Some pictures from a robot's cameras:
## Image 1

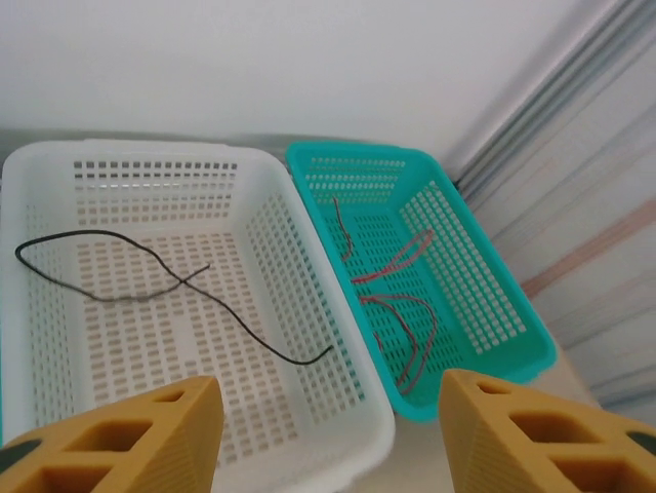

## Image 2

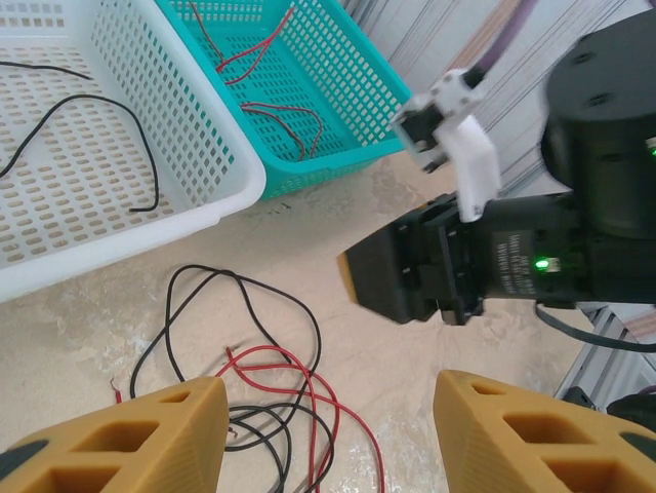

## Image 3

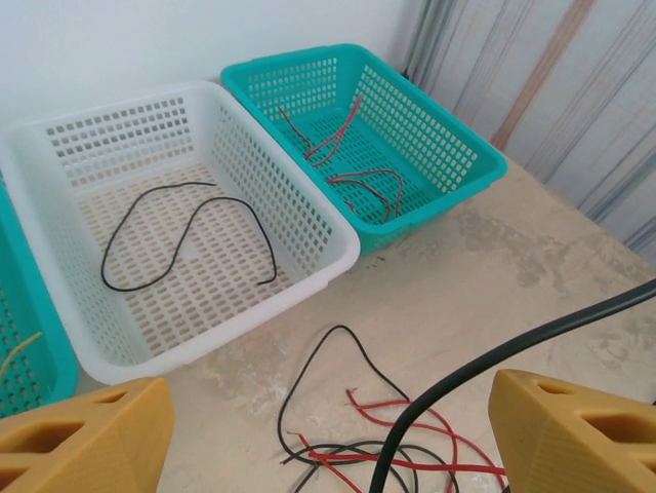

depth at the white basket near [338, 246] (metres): 0.414
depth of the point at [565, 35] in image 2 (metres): 0.577
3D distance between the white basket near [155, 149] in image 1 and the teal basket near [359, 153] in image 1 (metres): 0.268
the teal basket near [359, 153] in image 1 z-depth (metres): 0.555
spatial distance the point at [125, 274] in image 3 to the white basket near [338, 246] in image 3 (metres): 0.244
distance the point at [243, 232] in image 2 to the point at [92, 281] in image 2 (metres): 0.149
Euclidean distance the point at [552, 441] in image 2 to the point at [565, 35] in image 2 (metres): 0.686
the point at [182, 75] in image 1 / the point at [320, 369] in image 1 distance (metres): 0.371
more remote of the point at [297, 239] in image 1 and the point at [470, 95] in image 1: point at [470, 95] in image 1
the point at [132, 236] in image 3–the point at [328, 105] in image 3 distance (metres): 0.401
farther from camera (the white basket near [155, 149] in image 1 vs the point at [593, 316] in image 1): point at [593, 316] in image 1
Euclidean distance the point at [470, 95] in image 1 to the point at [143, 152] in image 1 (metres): 0.563
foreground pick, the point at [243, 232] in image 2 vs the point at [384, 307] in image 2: point at [384, 307] in image 2
